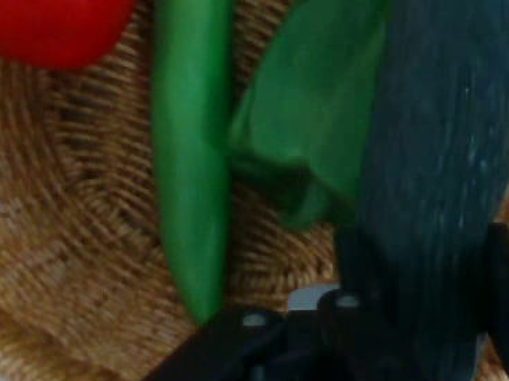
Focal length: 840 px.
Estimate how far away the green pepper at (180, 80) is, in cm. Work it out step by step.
Real span ~ 2.7 cm
Opposite edges: (152, 79), (229, 83)
Span in the image = sqrt((229 - 152)**2 + (83 - 79)**2) = 77 px
Depth = focal length * real span / span in the image = 840 * 2.7 / 77 = 29.5 cm
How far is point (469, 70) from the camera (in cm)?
17.7
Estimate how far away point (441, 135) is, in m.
0.18
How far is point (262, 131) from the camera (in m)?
0.26
